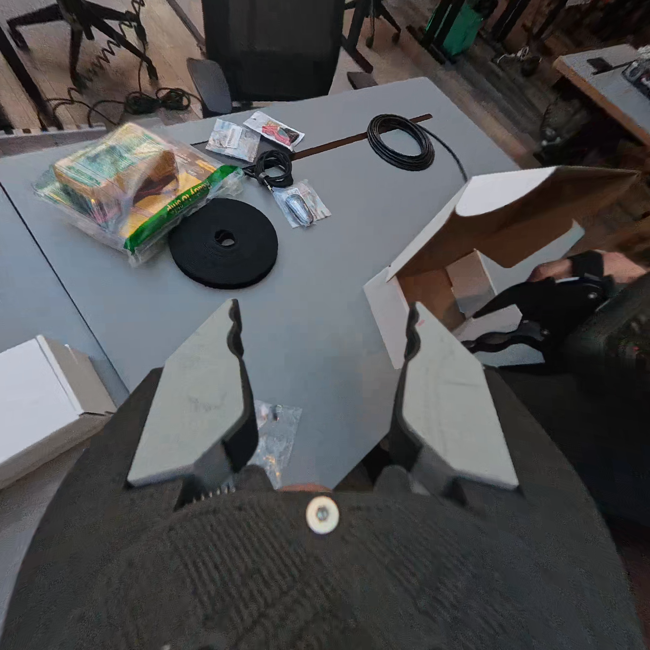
distance the bare grey counter @ (339, 254) and the green strip @ (183, 206)
Give it in mm. Tell me briefly.
Best guess: 299 millimetres.

If I drew a straight line from point (5, 242) to the closed white box @ (38, 397), how long would it be in mm? Tell me briefly.
The distance is about 317 millimetres.

Which has the larger depth value, the green strip @ (183, 206) or the bare grey counter @ (339, 254)? Tell me briefly.
The bare grey counter lies farther out.

How far does the camera sit from the closed white box @ (38, 397) in mm? Tell me briefly.
283 millimetres.

How far does the camera sit from point (266, 358) in mm? Tell me briefly.
I'd estimate 454 millimetres.

What distance is there between point (266, 358) and point (391, 65) in mm? Tell me briefly.
roughly 3198 millimetres

